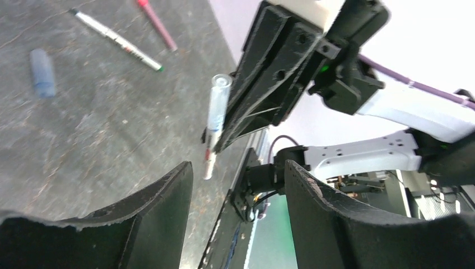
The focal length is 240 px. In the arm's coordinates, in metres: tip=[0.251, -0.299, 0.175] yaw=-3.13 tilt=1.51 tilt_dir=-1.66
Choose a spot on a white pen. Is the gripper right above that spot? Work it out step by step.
White pen: at (91, 22)
Going straight down, the gripper lands at: (75, 205)
Offset right in the picture ≈ -0.060 m (measured parallel to the ground, though from here the point appears right of the landing spot)
Offset up in the picture ≈ 0.193 m
Picture right, in the arm's axes = (cos(yaw), sin(yaw)) = (cos(-3.13), sin(-3.13)) = (-1.000, -0.012)
Picture up, in the arm's axes = (-sin(yaw), cos(yaw)) = (0.012, -1.000)
Move = offset right × picture right + offset up × picture up = -0.060 × (-1.000, -0.012) + 0.193 × (0.012, -1.000) = (0.062, -0.192) m
New position = tip + move = (0.251, -0.299) + (0.062, -0.192) = (0.313, -0.491) m
Length of the move = √(0.062² + (-0.192)²) = 0.202 m
Lined up (within 0.02 m)? 0.202 ≥ 0.02, so no
